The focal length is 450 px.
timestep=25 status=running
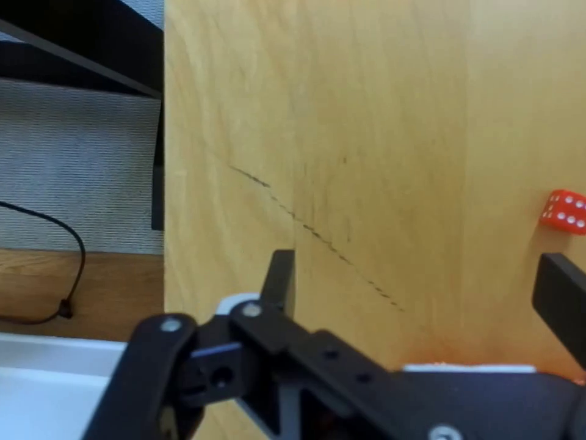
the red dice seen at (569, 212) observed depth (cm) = 17.4
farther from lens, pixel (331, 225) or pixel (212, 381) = pixel (331, 225)
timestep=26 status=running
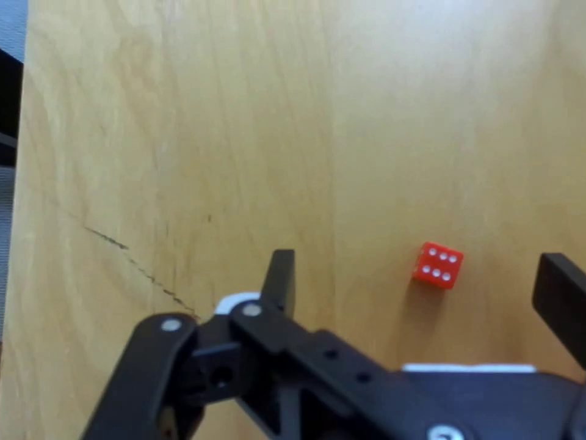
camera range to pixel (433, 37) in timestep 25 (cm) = 19.5
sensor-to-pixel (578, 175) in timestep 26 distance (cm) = 17.8
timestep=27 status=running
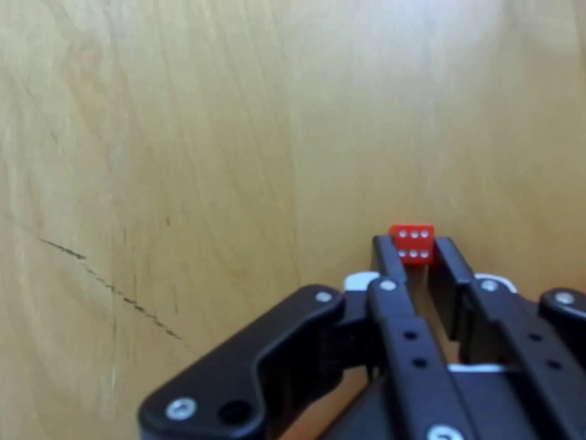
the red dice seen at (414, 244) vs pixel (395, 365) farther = red dice seen at (414, 244)
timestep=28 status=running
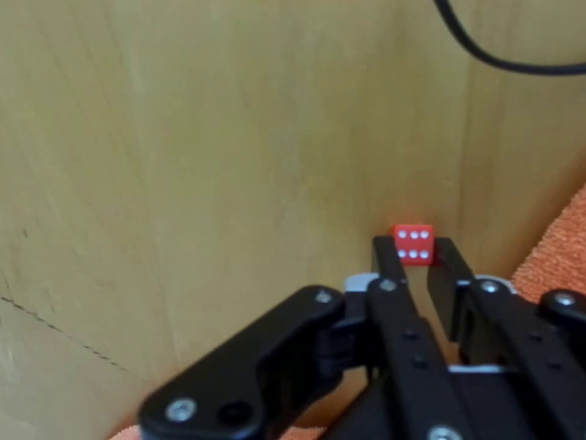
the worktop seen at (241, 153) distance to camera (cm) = 17.5
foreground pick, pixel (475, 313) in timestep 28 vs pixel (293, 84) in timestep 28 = pixel (475, 313) in timestep 28
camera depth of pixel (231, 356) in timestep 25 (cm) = 11.4
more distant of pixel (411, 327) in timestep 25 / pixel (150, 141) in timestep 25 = pixel (150, 141) in timestep 25
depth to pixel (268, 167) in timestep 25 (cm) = 21.6
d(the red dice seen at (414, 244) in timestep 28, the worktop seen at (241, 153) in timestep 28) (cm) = 7.5
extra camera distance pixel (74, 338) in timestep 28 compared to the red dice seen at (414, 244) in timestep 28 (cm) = 4.6
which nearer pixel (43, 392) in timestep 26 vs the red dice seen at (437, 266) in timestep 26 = red dice seen at (437, 266) in timestep 26
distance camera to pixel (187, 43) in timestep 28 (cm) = 16.3
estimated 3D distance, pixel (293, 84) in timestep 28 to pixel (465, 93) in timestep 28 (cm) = 6.3
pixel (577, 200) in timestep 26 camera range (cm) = 17.7
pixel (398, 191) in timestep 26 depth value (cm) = 18.8
